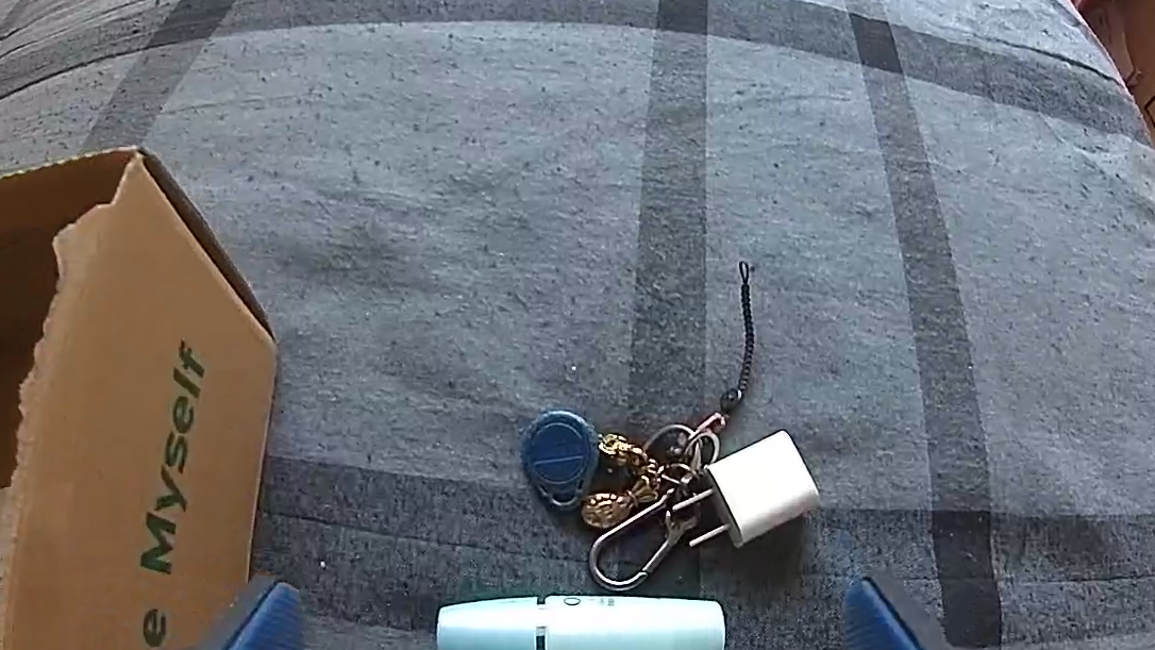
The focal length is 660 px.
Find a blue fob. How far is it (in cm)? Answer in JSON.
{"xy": [558, 457], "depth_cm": 22.0}
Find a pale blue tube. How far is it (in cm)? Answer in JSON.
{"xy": [578, 637], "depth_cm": 18.3}
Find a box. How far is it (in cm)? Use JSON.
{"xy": [133, 419], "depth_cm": 13.9}
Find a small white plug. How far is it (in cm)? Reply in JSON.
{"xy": [759, 489], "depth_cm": 20.2}
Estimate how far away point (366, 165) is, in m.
0.27
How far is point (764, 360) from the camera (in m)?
0.24
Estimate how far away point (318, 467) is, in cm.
22.1
